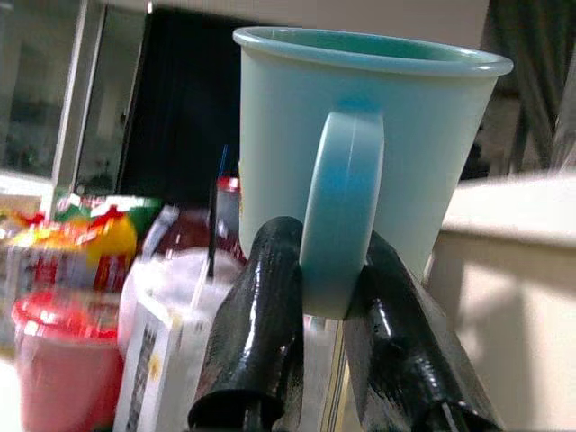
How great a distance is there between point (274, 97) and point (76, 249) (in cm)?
33.2

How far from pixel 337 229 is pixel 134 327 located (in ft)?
0.73

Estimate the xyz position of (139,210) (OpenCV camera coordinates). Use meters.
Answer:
(-0.182, -0.003, 0.450)

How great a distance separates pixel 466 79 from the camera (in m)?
0.09

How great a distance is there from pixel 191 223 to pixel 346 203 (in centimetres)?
34.8

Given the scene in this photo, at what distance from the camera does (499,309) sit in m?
0.26

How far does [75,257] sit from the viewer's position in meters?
0.35

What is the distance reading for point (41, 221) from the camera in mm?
436

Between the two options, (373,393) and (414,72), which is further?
(414,72)

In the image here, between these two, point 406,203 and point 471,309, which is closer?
point 406,203

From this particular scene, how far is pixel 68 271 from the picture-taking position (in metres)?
0.34

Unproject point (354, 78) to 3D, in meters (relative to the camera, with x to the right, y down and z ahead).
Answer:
(0.015, -0.031, 0.084)

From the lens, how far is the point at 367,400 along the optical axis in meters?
0.07

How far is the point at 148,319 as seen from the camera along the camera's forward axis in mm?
235

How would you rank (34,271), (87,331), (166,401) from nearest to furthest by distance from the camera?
(166,401)
(87,331)
(34,271)

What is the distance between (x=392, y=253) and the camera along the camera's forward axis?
78 millimetres

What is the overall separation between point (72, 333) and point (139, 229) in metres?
0.17

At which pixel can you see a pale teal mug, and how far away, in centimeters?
[360, 143], 7.1 centimeters
